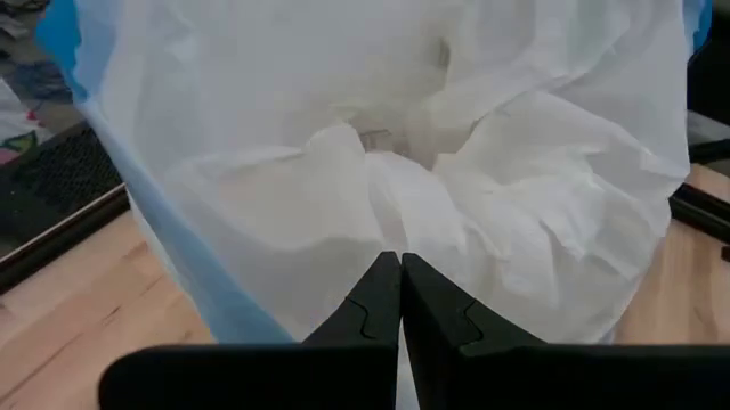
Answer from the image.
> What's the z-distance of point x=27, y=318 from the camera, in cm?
37.4 cm
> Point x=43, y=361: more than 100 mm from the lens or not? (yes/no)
Yes
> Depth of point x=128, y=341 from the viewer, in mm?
373 mm
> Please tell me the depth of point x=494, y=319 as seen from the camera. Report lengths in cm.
6.7 cm
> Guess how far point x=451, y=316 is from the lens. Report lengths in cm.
6.8 cm
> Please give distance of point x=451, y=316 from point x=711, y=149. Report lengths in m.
0.680 m
